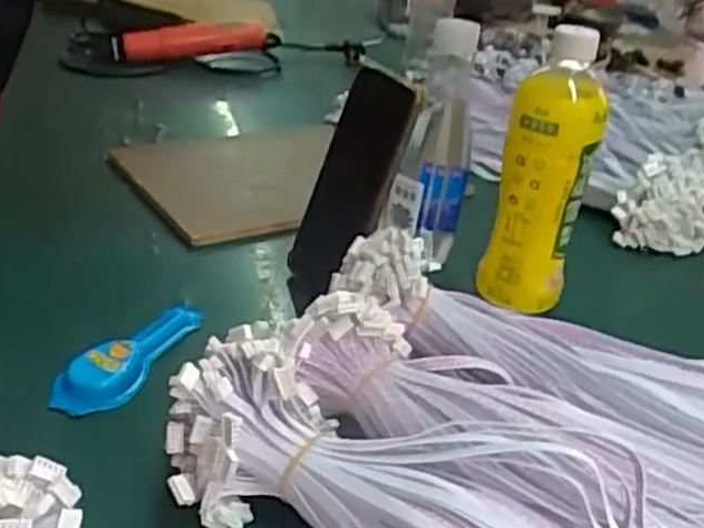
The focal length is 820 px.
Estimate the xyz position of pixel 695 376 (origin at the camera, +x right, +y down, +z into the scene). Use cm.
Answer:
(22.0, 7.2, 52.7)

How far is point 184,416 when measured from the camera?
0.412 meters

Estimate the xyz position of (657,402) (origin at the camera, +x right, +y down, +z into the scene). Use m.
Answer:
(0.178, 0.081, 0.482)

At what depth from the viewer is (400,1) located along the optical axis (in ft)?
4.332

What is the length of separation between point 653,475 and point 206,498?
0.226 metres

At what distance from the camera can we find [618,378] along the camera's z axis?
50.2 cm

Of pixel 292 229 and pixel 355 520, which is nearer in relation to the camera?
pixel 355 520

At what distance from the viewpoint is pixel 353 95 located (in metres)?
0.560

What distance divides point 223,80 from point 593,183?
0.608 m

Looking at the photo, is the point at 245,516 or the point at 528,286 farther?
the point at 528,286

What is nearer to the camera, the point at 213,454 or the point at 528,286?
the point at 213,454

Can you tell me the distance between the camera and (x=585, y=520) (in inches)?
14.74

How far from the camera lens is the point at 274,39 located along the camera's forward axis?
1248mm

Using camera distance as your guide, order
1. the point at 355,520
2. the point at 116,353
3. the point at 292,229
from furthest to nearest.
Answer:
the point at 292,229 > the point at 116,353 > the point at 355,520

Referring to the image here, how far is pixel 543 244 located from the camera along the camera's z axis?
593 millimetres

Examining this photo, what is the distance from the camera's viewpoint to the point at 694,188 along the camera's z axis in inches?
28.83

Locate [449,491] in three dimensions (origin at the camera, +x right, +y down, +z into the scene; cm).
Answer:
(4.4, 10.2, 36.9)

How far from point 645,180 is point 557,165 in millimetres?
207

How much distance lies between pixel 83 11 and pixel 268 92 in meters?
0.415

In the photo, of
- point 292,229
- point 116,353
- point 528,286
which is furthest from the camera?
point 292,229

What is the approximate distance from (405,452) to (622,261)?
410mm

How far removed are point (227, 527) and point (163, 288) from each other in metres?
0.339

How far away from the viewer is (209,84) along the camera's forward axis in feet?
4.011
